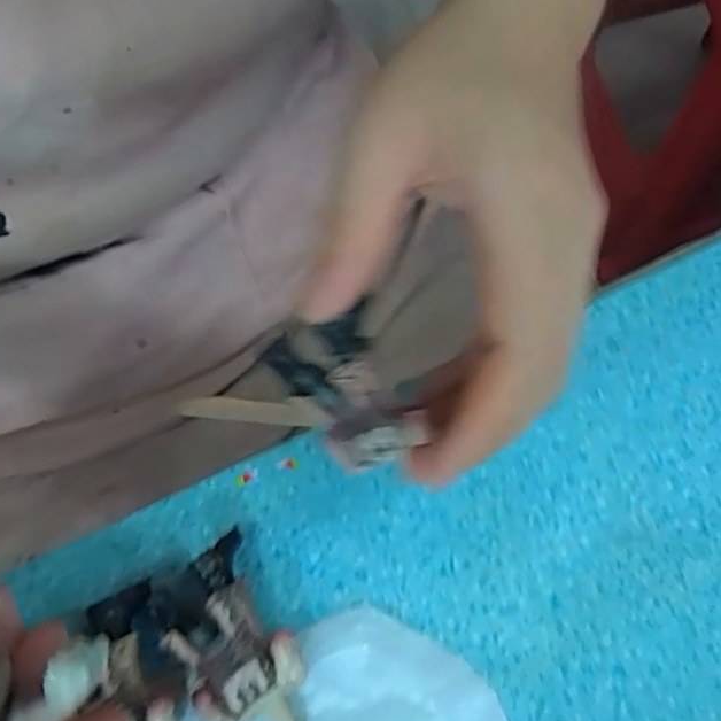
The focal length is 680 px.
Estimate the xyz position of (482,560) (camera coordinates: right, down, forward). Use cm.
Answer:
(3.9, 6.4, 21.6)

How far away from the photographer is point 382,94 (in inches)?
7.21

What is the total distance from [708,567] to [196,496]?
16.8 cm

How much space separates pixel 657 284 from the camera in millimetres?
244

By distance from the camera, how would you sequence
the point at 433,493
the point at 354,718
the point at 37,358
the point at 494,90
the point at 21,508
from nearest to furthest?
the point at 494,90 → the point at 354,718 → the point at 433,493 → the point at 37,358 → the point at 21,508

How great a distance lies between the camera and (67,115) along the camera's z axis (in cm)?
21.5

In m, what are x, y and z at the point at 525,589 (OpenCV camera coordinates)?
(0.052, 0.072, 0.211)

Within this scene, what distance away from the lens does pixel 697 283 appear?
24.2 centimetres

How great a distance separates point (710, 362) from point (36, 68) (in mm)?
232

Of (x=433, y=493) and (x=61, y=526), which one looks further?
(x=61, y=526)

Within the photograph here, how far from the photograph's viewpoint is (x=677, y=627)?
0.206 m

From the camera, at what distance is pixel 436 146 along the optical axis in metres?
0.174

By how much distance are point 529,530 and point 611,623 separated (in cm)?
3.7

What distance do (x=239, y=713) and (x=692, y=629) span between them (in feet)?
0.455

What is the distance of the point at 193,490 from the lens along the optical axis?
23.2cm

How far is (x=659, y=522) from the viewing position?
21.7 cm

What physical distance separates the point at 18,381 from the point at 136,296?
0.236 ft

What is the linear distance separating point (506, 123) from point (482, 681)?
16.2 cm

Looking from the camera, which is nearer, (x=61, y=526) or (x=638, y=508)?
(x=638, y=508)

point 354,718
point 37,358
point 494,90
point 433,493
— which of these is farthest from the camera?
point 37,358

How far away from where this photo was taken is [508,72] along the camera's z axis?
0.585 feet

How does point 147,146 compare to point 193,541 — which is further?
point 147,146

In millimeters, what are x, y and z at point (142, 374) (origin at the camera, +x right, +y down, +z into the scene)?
(-107, 7, 338)
